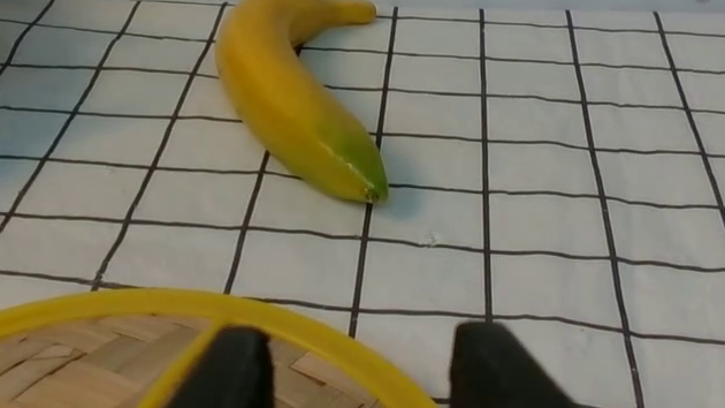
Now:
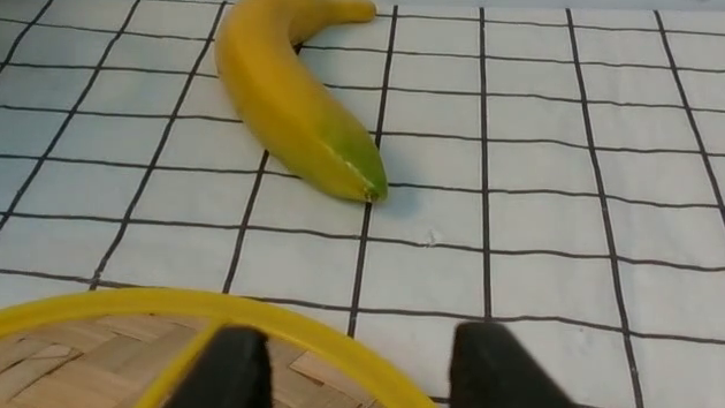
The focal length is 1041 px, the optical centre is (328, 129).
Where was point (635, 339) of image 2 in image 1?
[636, 339]
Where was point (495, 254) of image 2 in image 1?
[495, 254]
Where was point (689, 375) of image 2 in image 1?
[690, 375]
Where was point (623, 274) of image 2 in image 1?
[623, 275]
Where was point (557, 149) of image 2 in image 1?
[557, 150]
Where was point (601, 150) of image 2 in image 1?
[601, 151]
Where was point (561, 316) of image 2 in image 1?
[561, 316]
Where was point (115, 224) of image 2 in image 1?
[117, 224]
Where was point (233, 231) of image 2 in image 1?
[234, 231]
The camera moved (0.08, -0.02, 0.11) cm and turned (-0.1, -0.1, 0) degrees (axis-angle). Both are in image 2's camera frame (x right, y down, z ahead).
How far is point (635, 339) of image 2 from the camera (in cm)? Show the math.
Match in image 1: (636, 339)
Lens distortion: small
Corrected for the turn = (636, 339) rotated by (0.1, 0.1, 0) degrees = (638, 337)
Disparity in x = 638 - 635 = 3 px, too small to triangulate
Depth by eye ≈ 35.8 cm
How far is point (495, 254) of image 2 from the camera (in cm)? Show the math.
Match in image 1: (495, 254)
Lens distortion: small
Corrected for the turn = (495, 254) rotated by (0.1, 0.1, 0) degrees = (497, 252)
Disparity in x = 497 - 495 = 2 px, too small to triangulate
Depth by eye ≈ 39.5 cm
